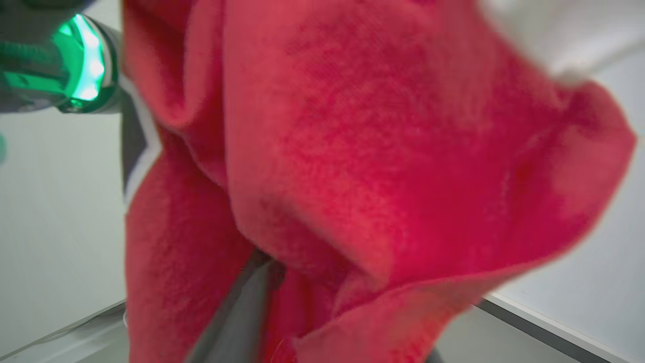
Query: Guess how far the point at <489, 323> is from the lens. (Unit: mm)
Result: Around 612 mm
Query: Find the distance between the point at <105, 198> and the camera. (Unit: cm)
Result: Around 53.2 cm
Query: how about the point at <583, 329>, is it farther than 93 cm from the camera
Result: No
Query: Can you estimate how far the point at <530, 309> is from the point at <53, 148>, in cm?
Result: Around 110.7 cm
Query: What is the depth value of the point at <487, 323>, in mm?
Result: Around 612 mm
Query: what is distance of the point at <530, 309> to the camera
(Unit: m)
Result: Around 0.579 m
